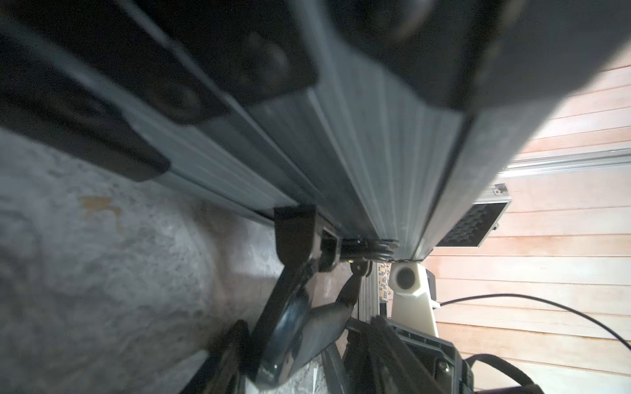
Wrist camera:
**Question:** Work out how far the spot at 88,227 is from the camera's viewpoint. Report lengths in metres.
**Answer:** 0.054 metres, roughly.

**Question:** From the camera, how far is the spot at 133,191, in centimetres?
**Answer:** Approximately 6.3 centimetres.

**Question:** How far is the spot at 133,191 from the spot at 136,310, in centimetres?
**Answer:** I'd say 3.1 centimetres.

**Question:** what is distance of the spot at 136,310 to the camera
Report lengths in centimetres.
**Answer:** I'd estimate 6.2 centimetres.

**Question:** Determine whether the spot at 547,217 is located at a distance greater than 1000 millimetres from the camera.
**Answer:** No

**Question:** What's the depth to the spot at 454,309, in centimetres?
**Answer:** Maybe 64.3 centimetres.

